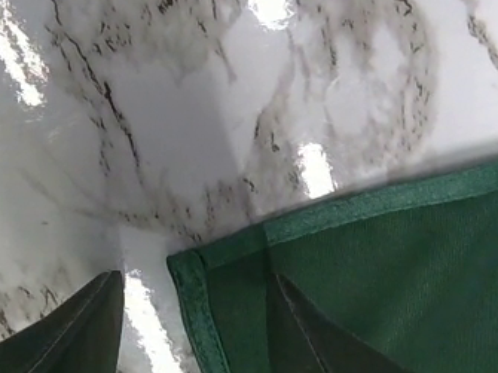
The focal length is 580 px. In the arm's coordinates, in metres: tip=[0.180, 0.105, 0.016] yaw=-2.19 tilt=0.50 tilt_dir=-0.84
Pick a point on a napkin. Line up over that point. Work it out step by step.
Napkin: pixel (482, 254)
Going straight down, the gripper lands at: (191, 279)
Offset right in the image ≈ 0.080 m
Offset up in the image ≈ 0.003 m
Image right, in the arm's axes = (cos(yaw), sin(yaw)) = (cos(-2.19), sin(-2.19)) = (-0.580, -0.814)
Image up, in the arm's axes = (-sin(yaw), cos(yaw)) = (0.814, -0.580)
Move = offset right × image right + offset up × image up = 0.080 × (-0.580, -0.814) + 0.003 × (0.814, -0.580) = (-0.044, -0.067) m
New position = tip + move = (0.180, 0.105) + (-0.044, -0.067) = (0.136, 0.038) m
Distance to move = √((-0.044)² + (-0.067)²) = 0.080 m
Already lined up (within 0.02 m)? 0.080 ≥ 0.02, so no
